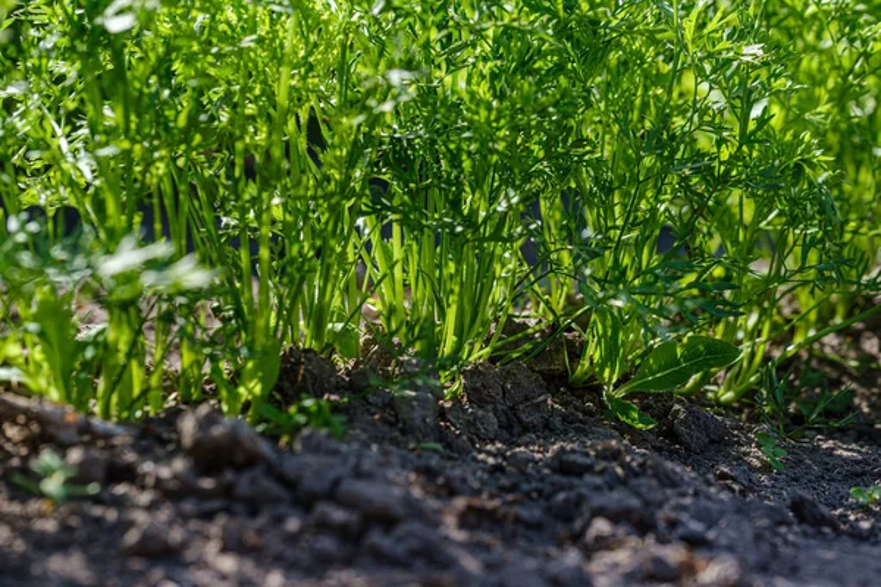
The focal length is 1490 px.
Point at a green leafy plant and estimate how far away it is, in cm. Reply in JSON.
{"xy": [301, 418], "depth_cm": 64.8}
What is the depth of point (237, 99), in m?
0.70
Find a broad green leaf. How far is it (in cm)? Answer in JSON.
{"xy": [680, 364], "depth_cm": 84.2}
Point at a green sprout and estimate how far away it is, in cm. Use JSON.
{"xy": [55, 479], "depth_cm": 58.5}
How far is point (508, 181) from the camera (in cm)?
73.6
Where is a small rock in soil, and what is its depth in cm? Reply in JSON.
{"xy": [220, 440], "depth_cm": 60.5}
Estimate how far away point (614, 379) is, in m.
0.84
